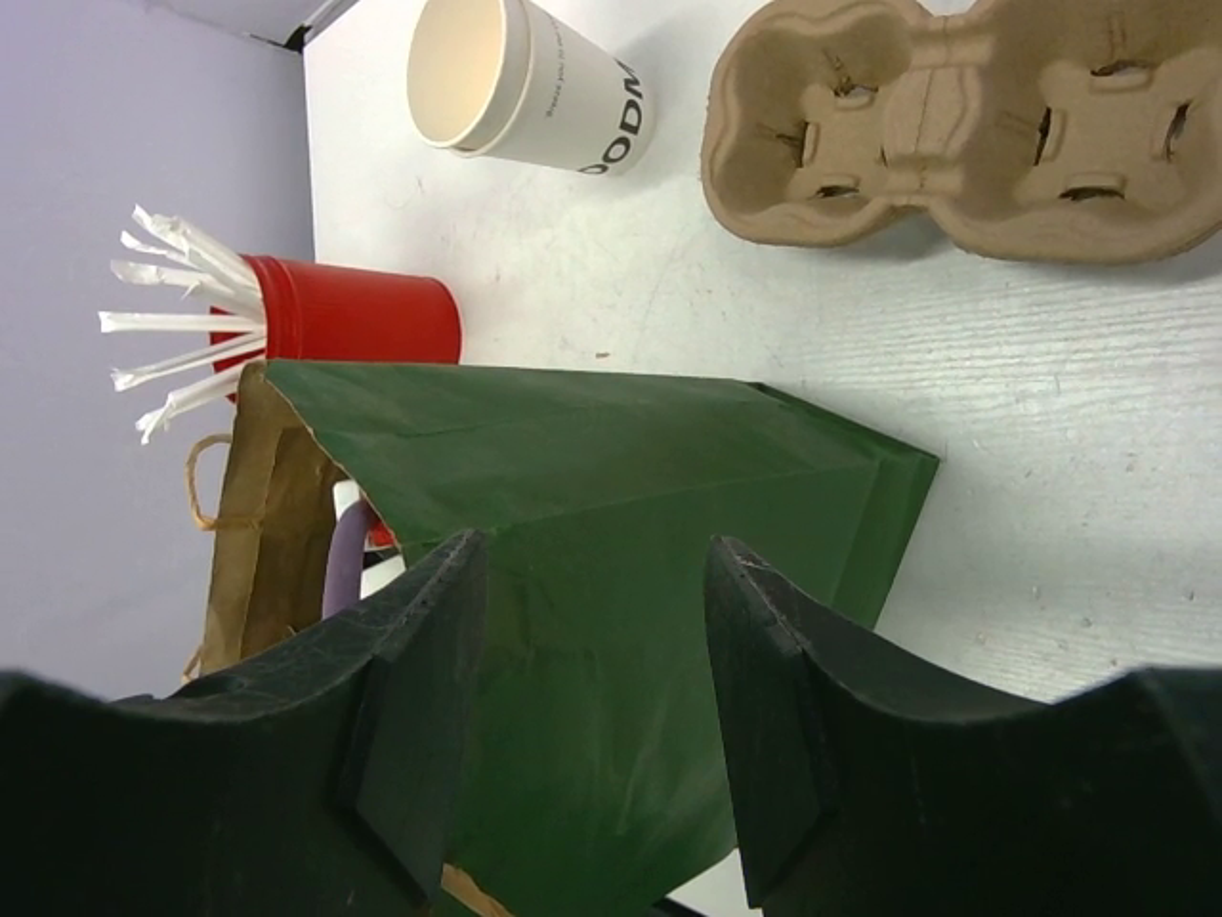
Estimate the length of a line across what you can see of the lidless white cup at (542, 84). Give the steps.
Actual size: about 13.7 cm
Endpoints: (410, 65), (652, 100)
Apparent size = sqrt((652 - 410)^2 + (100 - 65)^2) = 245 px
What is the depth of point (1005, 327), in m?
0.323
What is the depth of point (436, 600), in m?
0.105
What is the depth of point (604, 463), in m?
0.225
